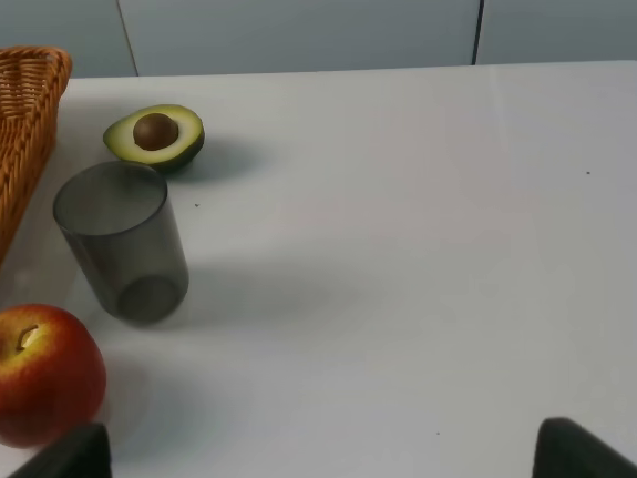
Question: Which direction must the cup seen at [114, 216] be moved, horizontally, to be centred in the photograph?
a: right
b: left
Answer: a

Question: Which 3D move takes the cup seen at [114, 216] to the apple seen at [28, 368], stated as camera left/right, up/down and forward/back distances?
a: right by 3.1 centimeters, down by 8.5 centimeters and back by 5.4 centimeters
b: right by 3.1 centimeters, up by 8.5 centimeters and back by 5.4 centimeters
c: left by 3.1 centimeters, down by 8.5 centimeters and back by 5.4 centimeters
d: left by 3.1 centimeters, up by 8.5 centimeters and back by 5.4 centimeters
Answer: c

